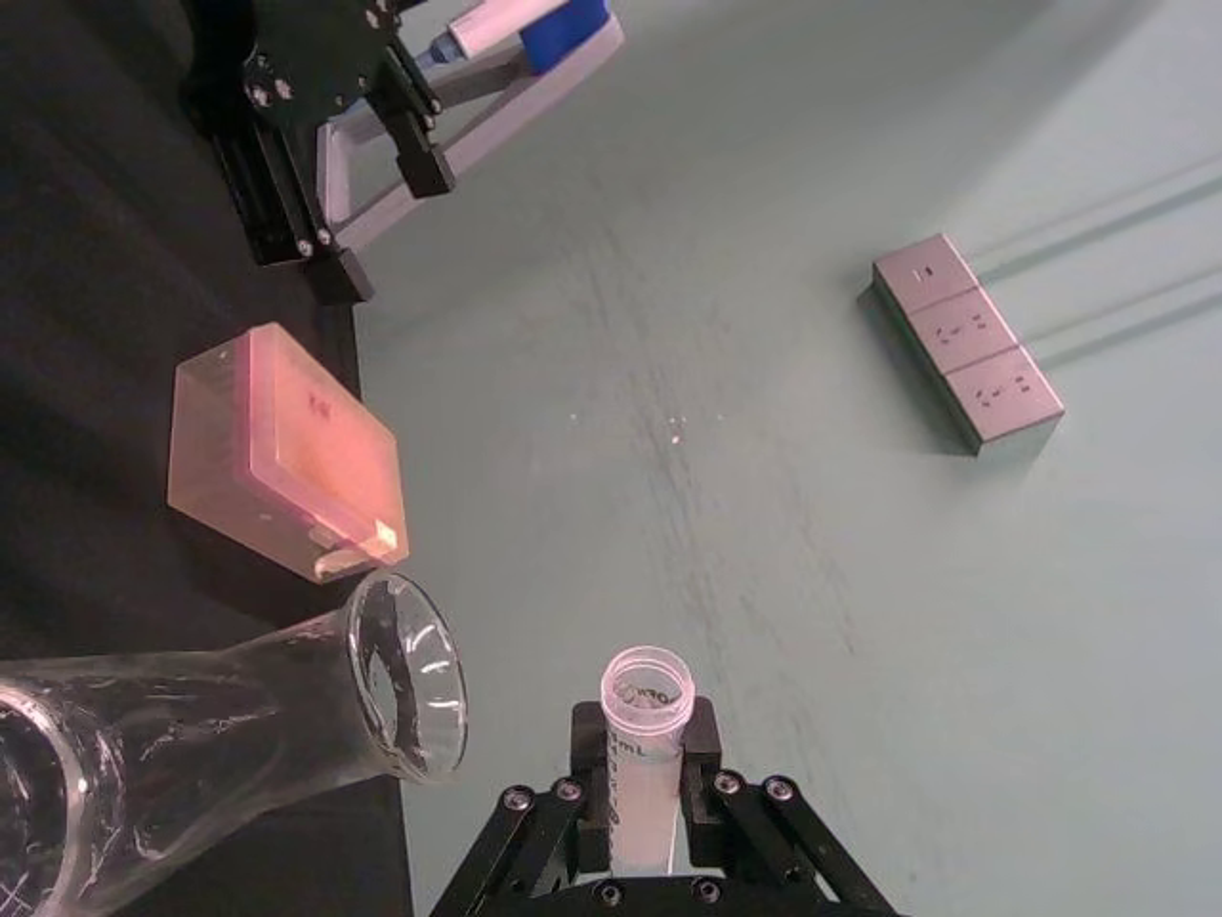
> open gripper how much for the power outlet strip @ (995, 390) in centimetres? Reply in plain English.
That'd be about 9.4 centimeters.
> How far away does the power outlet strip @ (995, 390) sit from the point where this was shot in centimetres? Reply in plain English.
The camera is 76.3 centimeters from the power outlet strip @ (995, 390).
